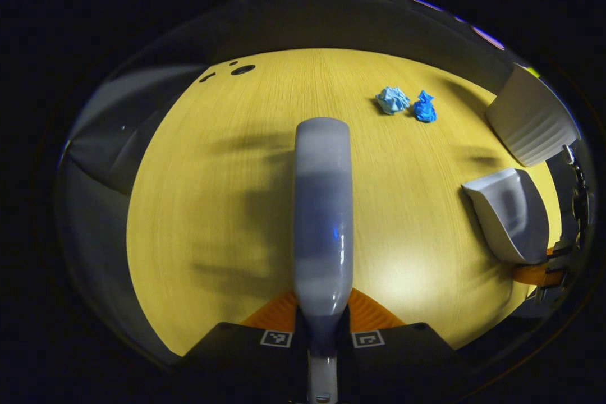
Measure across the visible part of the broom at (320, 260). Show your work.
Real size ≈ 3.6 cm
Opposite edges: (294, 260), (353, 260)
Size in pixels = 353 - 294 = 59 px
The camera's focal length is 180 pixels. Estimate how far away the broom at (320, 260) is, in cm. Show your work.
Depth = focal length × real size / size in pixels = 180 × 3.6 / 59 = 11.0 cm
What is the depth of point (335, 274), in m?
0.098
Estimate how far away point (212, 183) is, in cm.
17.1
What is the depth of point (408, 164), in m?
0.185
